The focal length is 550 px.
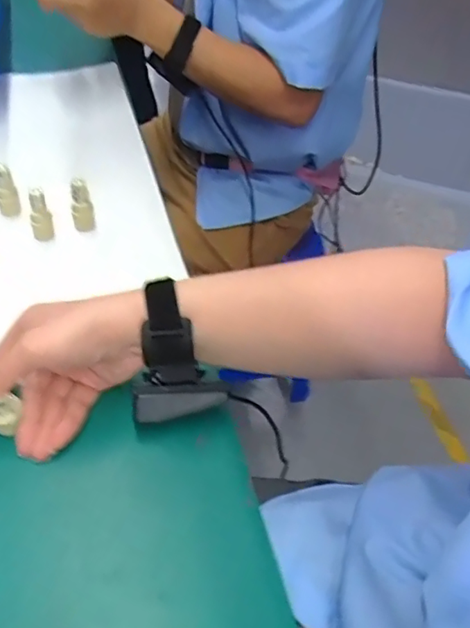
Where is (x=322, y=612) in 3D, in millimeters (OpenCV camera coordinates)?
(67, 229, 415)

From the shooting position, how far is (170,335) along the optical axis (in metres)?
0.358

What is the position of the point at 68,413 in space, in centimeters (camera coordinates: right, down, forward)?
(-11.8, 7.1, 38.3)

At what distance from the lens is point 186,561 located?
1.126 ft

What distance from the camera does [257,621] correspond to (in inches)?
12.89

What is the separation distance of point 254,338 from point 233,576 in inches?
6.02

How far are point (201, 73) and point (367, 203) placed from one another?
0.956m

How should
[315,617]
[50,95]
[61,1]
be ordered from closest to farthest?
1. [315,617]
2. [61,1]
3. [50,95]

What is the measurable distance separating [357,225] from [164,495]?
1343mm

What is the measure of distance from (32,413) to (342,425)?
585mm

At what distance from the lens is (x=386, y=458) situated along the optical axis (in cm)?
86.8

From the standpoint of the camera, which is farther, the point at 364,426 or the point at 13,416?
the point at 364,426

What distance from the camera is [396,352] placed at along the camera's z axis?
0.361 metres

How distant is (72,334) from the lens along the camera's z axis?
13.89 inches

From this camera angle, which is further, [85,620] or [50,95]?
[50,95]

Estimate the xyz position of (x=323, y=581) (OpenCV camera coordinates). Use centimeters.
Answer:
(7.0, 21.1, 42.6)

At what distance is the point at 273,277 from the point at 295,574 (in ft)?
0.793

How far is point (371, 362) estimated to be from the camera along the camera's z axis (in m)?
0.370

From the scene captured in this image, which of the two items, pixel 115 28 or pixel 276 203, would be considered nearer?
pixel 115 28

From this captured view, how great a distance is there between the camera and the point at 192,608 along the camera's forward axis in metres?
0.326

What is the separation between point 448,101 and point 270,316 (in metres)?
1.383

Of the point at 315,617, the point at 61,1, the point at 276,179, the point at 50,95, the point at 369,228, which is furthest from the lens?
the point at 369,228

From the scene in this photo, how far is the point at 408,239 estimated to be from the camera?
5.211 feet
